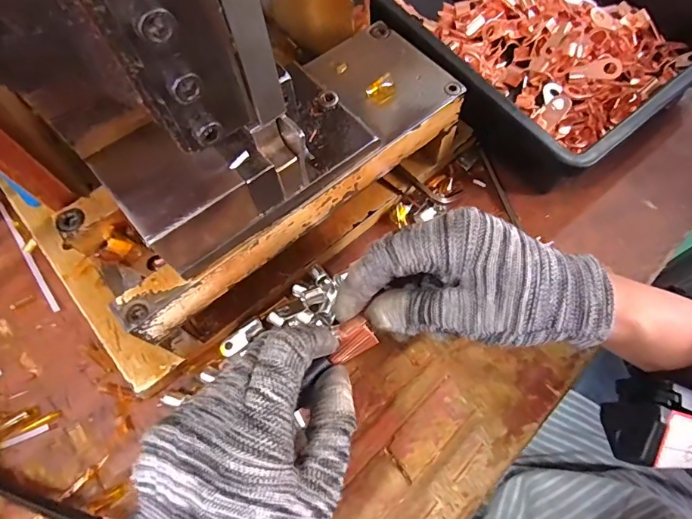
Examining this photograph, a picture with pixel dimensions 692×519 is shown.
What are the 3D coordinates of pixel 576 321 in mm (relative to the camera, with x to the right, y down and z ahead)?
(108, 29, 191)

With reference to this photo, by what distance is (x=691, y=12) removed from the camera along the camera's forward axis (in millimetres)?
367

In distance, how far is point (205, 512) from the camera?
0.532 feet

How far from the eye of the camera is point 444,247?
201 millimetres

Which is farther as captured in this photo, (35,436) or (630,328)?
(35,436)

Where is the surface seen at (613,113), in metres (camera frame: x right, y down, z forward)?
(0.225, -0.122, 0.340)

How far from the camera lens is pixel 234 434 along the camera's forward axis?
0.536 feet

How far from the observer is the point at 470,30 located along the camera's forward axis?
15.36 inches

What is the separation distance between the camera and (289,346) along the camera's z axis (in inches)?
6.98

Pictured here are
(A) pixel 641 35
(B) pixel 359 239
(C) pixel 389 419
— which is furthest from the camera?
(A) pixel 641 35

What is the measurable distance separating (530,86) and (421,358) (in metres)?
0.263

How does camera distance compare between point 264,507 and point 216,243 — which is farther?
point 216,243

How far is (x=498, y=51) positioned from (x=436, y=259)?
0.926 feet

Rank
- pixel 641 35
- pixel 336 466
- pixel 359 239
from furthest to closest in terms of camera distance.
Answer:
pixel 641 35 → pixel 359 239 → pixel 336 466

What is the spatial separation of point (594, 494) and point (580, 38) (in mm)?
390

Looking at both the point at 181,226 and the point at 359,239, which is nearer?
the point at 181,226

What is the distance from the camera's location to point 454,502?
248 millimetres

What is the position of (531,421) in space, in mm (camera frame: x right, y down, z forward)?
(119, 104, 264)

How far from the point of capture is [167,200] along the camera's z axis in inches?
7.76

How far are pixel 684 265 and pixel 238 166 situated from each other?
48.7 cm

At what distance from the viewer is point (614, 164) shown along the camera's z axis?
0.344m

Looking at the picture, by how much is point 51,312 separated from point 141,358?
8.3 centimetres
